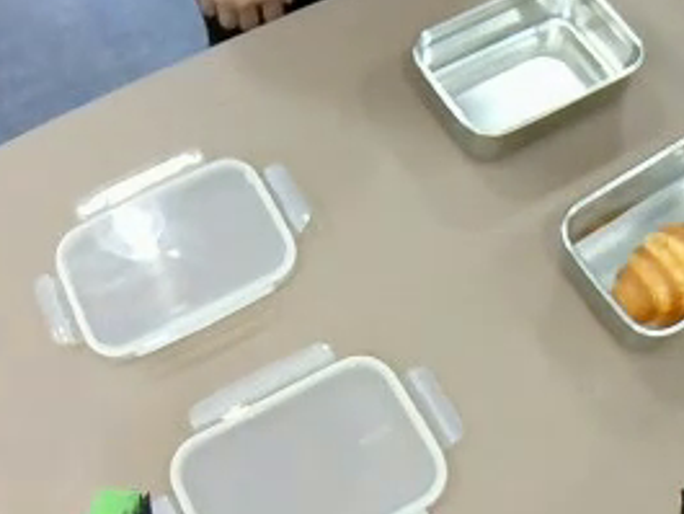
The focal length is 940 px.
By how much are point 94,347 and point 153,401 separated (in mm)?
69

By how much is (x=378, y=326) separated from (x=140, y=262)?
0.20m

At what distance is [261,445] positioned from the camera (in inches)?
27.29

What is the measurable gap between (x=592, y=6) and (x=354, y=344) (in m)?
0.38

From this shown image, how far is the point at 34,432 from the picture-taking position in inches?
27.88

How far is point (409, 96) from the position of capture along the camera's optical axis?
32.66 inches

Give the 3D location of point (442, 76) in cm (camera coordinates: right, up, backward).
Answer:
(9.0, 16.3, -83.0)

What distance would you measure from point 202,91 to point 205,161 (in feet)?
0.25

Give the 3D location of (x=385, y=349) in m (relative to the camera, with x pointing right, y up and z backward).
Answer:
(0.034, -0.072, -0.723)

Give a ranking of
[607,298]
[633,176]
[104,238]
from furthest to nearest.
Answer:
[104,238]
[633,176]
[607,298]

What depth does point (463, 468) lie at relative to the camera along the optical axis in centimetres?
67.7

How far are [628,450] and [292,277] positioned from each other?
29.8 cm

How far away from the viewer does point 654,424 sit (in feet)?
2.23

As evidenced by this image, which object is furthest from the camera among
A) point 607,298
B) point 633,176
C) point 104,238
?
point 104,238

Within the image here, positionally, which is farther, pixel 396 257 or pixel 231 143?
pixel 231 143

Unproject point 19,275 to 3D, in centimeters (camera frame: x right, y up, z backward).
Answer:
(-27.7, -1.6, -77.2)

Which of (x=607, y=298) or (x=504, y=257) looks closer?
(x=607, y=298)

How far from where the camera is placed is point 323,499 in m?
0.67

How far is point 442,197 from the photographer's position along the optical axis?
2.566 feet

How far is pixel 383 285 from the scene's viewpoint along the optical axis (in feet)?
2.46

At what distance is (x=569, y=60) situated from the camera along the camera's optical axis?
844mm

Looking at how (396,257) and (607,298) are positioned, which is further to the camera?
(396,257)

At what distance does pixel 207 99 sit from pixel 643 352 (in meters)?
0.44
